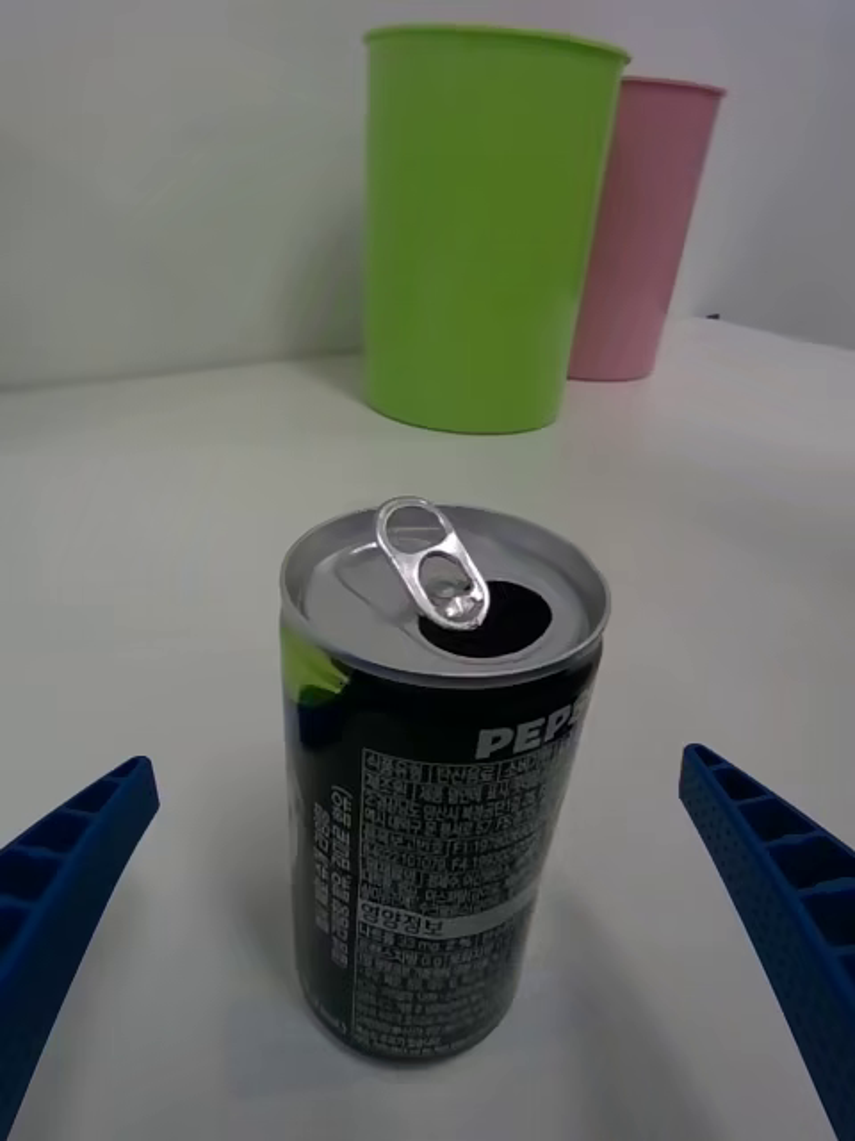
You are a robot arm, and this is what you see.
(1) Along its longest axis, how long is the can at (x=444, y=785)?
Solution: about 11 centimetres
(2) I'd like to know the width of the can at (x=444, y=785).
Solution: about 5 centimetres
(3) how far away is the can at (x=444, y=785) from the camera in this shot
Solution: about 10 centimetres
